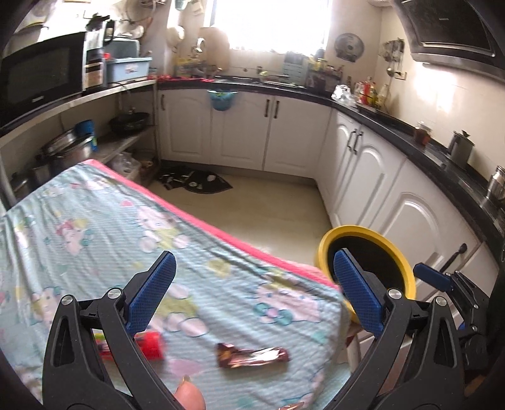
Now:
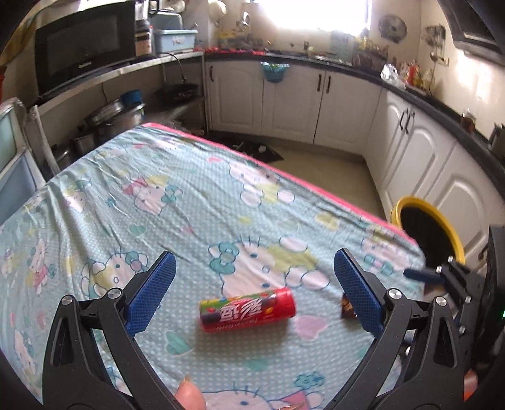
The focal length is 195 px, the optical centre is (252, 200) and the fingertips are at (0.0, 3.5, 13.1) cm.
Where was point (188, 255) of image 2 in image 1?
[93, 295]
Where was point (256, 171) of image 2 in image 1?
[160, 216]
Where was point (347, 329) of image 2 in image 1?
[226, 377]
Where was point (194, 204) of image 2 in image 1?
[102, 248]
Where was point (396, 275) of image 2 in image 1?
[296, 325]
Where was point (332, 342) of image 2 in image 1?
[208, 387]
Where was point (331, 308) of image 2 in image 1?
[208, 355]
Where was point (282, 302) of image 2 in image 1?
[148, 345]
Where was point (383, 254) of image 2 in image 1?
[282, 301]
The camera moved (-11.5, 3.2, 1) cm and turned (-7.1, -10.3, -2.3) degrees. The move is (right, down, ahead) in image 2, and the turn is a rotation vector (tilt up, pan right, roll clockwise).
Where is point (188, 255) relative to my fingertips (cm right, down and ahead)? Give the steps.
In image 1: (93, 295)
Lens distortion: too large to triangulate
Depth ≈ 22.7 cm
Right of the camera ≈ -8.0 cm
Down from the camera ≈ 6.9 cm
From the fingertips = (right, down, depth) - fingertips = (-8.0, 6.9, 22.7) - (0.0, 3.5, 13.1) = (-8.0, 3.4, 9.6) cm
Is that point where the fingertips would close? no
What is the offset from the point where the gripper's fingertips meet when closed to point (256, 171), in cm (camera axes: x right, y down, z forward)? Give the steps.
In image 1: (160, 216)
Lens distortion: too large to triangulate
Depth ≈ 34.9 cm
Right of the camera = (x - centre x) · depth / focal length = (256 - 252) · 34.9 / 195 = 0.7 cm
Down from the camera = (y - centre y) · depth / focal length = (171 - 200) · 34.9 / 195 = -5.2 cm
From the fingertips = (right, down, depth) - fingertips = (0.7, -5.2, 34.9) - (0.0, 3.5, 13.1) = (0.7, -8.7, 21.8) cm
Is that point where the fingertips would close? no
